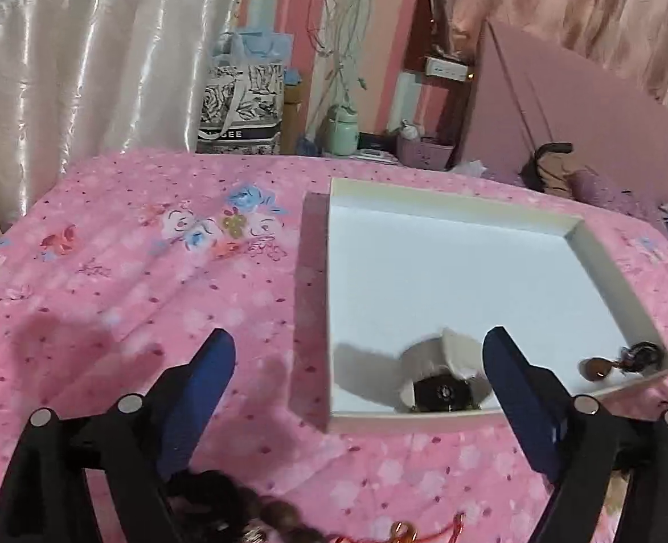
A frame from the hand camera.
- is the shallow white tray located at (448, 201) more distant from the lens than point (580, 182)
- no
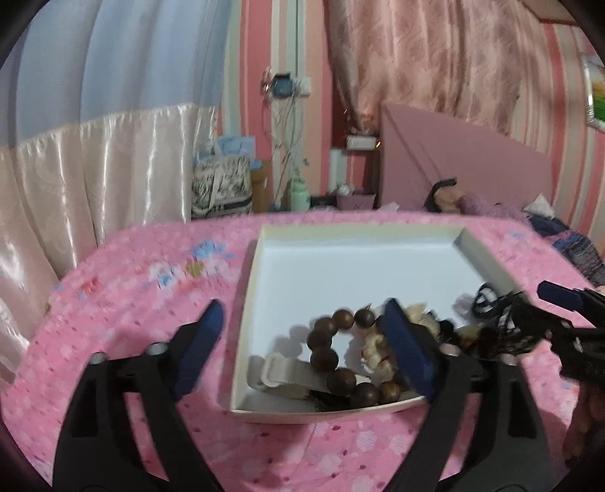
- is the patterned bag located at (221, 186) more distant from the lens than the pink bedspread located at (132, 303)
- yes
